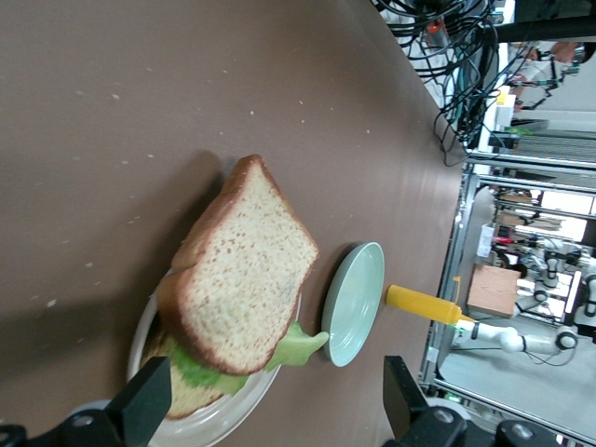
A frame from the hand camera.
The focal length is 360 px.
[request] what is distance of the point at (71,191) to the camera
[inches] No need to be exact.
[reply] Close to 8 inches.
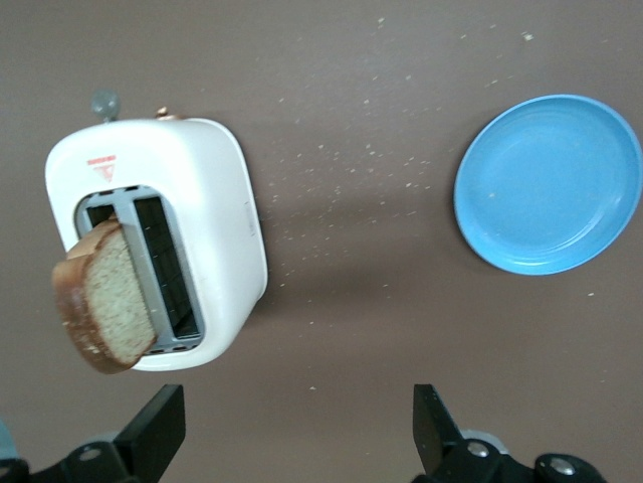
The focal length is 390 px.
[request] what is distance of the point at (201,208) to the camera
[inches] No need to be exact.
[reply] Close to 12 inches.
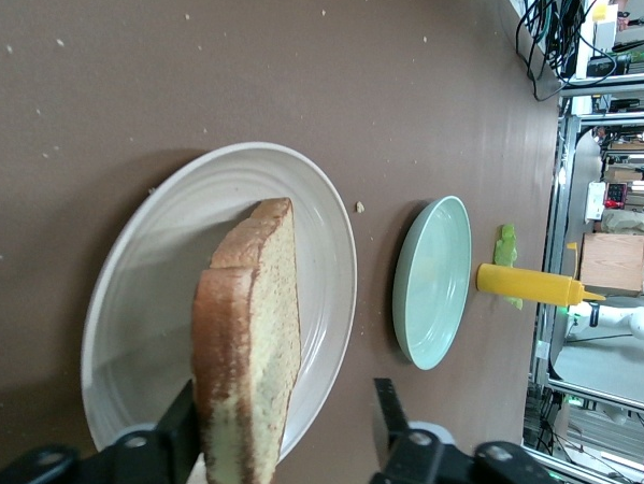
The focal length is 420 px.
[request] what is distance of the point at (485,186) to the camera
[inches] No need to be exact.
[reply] Close to 27 inches.
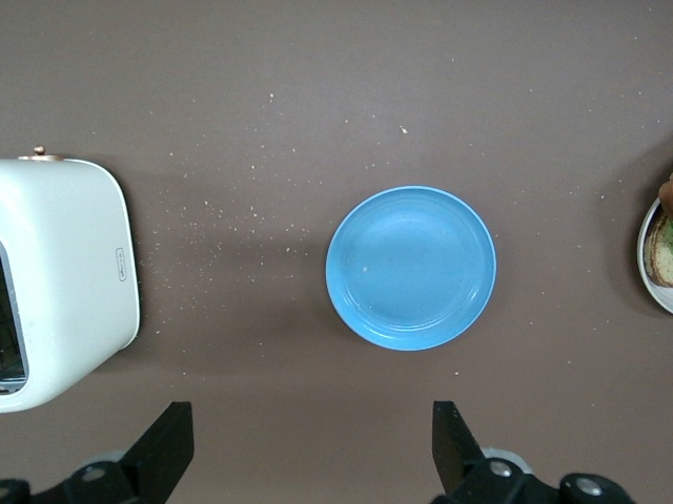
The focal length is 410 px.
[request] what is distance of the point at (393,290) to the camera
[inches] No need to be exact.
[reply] Close to 20 inches.
